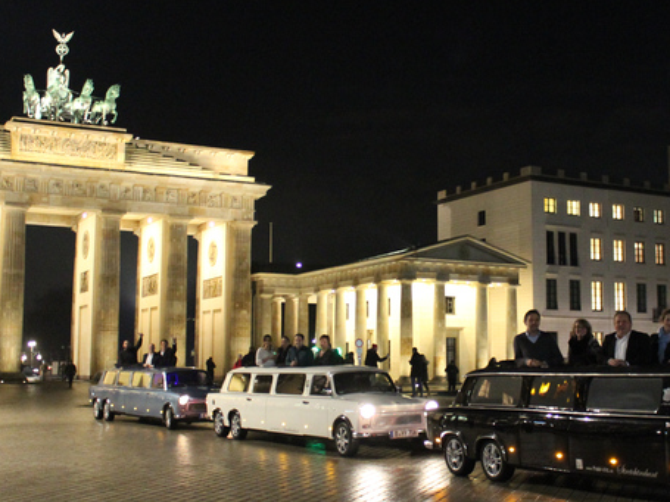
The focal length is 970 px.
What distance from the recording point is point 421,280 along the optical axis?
63.0 meters

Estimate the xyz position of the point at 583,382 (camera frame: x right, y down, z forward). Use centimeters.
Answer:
(338, 178, 1305)

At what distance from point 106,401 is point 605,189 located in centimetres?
4890

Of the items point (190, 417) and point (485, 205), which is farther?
point (485, 205)

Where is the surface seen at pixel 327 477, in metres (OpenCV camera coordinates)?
(-0.10, 3.58, 15.59)

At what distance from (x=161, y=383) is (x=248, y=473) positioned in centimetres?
1091

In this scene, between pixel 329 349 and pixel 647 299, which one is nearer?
pixel 329 349

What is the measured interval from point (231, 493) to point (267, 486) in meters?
0.81

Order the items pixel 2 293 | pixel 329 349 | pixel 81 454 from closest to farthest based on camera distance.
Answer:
pixel 81 454, pixel 329 349, pixel 2 293

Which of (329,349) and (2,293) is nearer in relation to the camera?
(329,349)

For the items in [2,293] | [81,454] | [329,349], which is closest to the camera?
[81,454]

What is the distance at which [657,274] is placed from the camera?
7077cm

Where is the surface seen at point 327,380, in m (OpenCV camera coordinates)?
(-0.14, 2.63, 19.97)

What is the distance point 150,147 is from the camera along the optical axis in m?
67.3

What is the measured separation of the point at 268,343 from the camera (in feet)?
83.5

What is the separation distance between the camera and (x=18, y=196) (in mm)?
62428

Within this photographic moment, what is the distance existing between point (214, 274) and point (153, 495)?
58153 millimetres

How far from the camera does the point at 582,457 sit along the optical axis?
1281 centimetres

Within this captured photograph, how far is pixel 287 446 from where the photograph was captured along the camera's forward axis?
2121 centimetres

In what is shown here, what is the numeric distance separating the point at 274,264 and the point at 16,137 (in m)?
24.8

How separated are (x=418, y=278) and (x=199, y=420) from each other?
38.4 m

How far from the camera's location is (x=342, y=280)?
71138 mm

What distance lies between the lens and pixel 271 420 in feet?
69.7
